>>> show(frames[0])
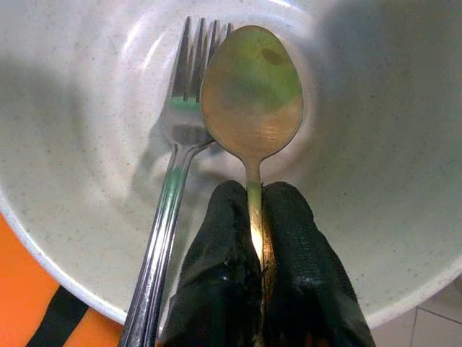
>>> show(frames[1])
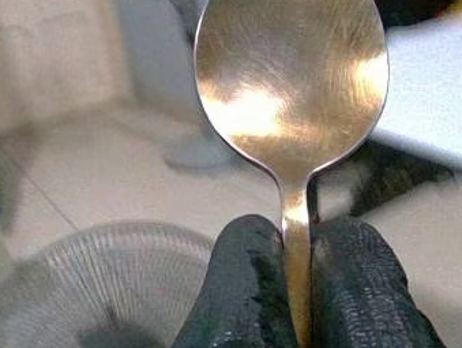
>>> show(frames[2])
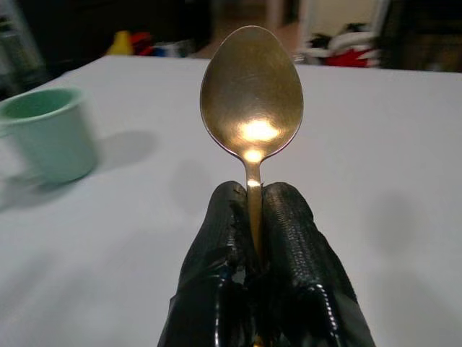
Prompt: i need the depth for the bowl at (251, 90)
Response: 12.1 cm

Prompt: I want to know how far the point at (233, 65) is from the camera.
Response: 12.1 cm

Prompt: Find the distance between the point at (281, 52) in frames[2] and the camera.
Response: 12.3 cm

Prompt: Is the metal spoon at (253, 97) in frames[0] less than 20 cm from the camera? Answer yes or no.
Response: Yes

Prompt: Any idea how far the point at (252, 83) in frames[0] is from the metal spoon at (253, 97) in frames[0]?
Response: 0.6 cm

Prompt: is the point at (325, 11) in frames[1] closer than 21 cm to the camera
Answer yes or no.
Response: Yes

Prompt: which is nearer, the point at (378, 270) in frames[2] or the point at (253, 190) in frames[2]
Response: The point at (253, 190) in frames[2]

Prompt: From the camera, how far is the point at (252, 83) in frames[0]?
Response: 11.3 cm

